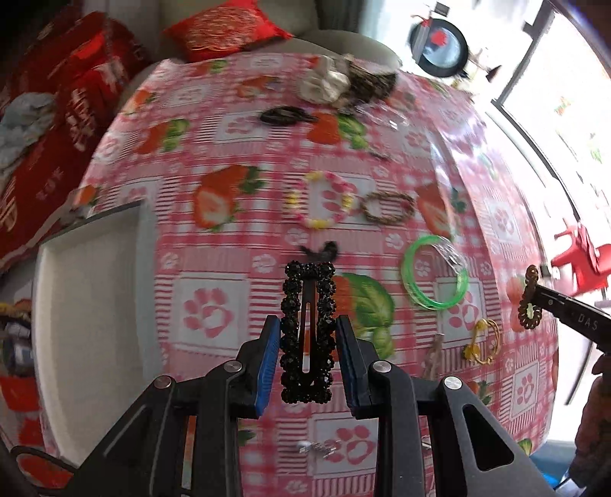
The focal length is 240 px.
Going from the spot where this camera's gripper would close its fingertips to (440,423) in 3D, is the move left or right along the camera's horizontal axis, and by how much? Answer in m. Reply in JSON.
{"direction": "right", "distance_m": 0.040}

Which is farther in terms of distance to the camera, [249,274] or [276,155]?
[276,155]

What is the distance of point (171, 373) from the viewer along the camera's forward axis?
0.171m

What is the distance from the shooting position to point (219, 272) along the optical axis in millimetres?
207

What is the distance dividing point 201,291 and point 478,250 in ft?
1.029

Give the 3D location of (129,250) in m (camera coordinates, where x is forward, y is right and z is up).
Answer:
(0.200, -0.192, 0.012)

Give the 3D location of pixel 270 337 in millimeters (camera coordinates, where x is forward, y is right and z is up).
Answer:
(98, -16, -33)

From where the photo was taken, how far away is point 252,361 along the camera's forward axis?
82 millimetres

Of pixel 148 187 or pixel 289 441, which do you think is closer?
pixel 289 441

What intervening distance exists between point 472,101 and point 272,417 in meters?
0.754

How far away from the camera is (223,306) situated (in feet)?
0.647

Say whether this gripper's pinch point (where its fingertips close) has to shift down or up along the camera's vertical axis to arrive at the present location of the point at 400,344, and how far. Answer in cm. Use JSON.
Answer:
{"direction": "down", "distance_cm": 4.1}

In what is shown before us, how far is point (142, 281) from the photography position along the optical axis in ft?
0.537

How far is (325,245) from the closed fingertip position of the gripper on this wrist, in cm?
9.3

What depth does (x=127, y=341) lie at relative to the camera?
17.0 centimetres

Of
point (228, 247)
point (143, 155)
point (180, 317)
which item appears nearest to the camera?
point (180, 317)

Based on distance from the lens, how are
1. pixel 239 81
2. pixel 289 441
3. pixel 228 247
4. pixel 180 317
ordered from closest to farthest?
pixel 289 441
pixel 180 317
pixel 228 247
pixel 239 81

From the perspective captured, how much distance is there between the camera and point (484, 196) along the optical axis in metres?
0.270

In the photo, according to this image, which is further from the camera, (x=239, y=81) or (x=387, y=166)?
(x=239, y=81)

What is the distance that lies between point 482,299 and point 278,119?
0.340 meters

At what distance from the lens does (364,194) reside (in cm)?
24.8

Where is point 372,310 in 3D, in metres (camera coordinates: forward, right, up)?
(0.205, 0.058, -0.045)

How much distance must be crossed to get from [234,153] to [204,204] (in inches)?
3.13

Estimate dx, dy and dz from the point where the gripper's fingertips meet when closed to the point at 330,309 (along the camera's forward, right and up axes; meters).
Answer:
(-0.010, 0.012, 0.010)

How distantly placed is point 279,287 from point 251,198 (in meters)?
0.100

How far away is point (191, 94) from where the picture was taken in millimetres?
313

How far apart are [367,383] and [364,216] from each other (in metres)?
0.192
